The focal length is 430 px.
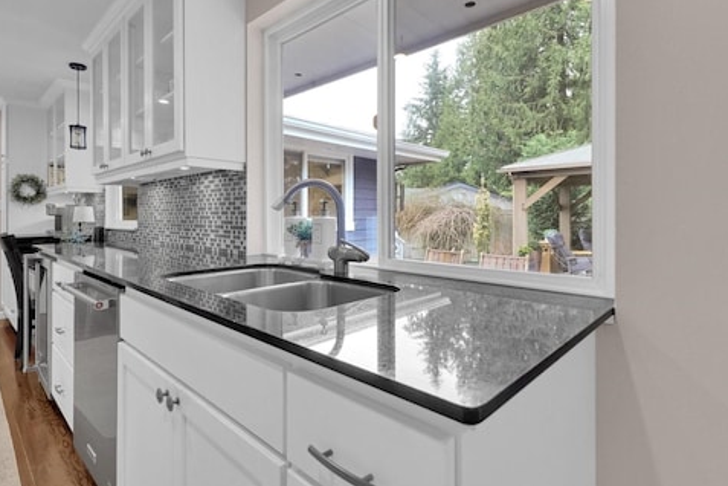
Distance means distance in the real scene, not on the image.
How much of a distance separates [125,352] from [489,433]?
126 centimetres

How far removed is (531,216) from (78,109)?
3.79 meters

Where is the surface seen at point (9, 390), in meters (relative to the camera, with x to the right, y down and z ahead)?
(-2.28, 0.94, 2.64)

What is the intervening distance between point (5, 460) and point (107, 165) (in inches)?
62.1

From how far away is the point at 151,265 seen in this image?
71.4 inches

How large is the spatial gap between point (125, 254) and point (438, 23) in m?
2.04

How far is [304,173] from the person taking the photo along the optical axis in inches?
81.3

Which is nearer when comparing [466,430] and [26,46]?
[466,430]

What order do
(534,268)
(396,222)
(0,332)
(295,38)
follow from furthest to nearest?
(0,332) > (295,38) > (396,222) > (534,268)

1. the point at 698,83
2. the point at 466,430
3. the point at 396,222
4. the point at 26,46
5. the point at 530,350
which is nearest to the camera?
the point at 466,430

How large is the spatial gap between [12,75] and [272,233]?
125 inches

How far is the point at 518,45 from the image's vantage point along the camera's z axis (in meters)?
1.26

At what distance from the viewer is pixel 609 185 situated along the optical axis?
106cm

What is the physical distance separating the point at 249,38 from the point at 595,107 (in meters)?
1.61

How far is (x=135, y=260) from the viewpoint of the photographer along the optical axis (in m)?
2.00

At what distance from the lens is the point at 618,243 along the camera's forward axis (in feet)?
3.41

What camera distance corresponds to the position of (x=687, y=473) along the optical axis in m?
0.97

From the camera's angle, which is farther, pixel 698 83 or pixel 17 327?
pixel 17 327

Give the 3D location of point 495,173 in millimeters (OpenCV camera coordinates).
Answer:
(401, -219, 1338)

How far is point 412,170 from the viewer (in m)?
1.55

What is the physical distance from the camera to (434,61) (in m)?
1.45

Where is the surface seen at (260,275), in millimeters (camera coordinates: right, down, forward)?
(-438, 133, 1759)

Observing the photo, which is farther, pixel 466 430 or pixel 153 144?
pixel 153 144
